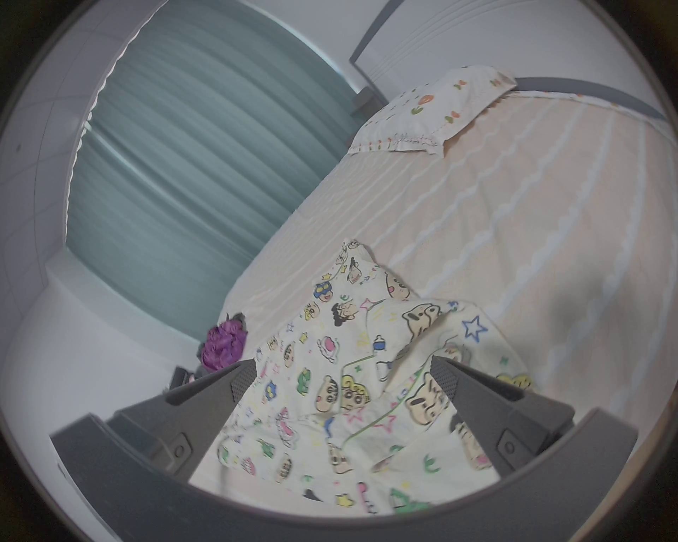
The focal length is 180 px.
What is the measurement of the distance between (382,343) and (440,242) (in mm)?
158

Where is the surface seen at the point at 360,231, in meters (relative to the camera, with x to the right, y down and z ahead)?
(0.050, -0.089, 0.404)

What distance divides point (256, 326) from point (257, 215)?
1171 mm

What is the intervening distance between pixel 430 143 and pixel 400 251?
0.933ft

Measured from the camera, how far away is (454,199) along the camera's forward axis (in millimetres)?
247

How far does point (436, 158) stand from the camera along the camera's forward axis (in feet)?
1.111

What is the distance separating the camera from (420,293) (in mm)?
220

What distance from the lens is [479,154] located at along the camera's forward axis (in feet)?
0.814

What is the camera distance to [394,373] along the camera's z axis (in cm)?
18.6

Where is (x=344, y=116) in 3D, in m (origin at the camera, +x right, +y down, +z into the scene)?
(0.043, -1.231, 1.184)

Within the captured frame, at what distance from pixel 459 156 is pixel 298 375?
0.516 meters

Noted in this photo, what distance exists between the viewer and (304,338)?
0.339 metres

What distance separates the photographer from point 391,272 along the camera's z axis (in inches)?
10.76

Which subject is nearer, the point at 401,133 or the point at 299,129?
the point at 401,133

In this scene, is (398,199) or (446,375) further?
(398,199)

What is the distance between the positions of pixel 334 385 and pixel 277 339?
0.715 feet

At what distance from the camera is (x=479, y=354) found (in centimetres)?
13.4

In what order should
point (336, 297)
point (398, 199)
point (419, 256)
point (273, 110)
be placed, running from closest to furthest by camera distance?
point (419, 256), point (336, 297), point (398, 199), point (273, 110)

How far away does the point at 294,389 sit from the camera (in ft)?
0.931

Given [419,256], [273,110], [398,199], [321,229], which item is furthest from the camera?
[273,110]

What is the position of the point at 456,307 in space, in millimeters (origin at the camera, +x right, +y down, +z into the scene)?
(118, 37, 163)

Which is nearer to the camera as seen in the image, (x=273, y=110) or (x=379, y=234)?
(x=379, y=234)

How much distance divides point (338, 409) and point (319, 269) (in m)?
0.310
